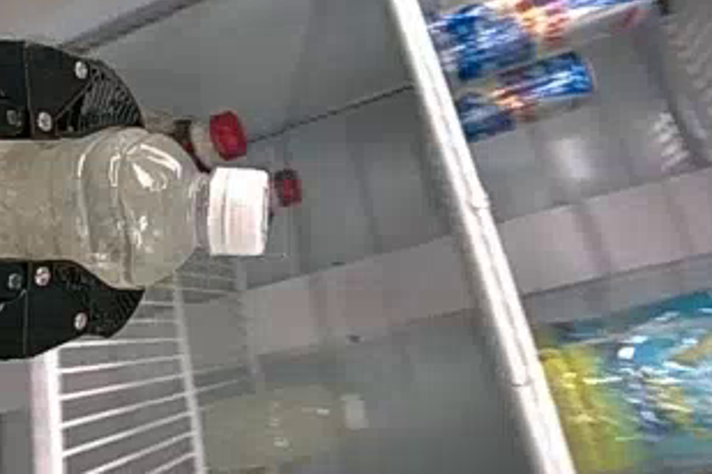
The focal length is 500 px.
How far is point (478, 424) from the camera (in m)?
0.548
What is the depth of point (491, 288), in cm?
24.3
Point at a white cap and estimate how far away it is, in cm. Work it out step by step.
Position in the image: (240, 185)
Edges: (238, 169), (238, 254)
Size in the image = 254 − 169 = 85 px
Real size ≈ 2.7 cm
Distance from the camera = focal length × real size / size in the image = 500 × 2.7 / 85 = 15.9 cm
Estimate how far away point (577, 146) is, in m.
0.583
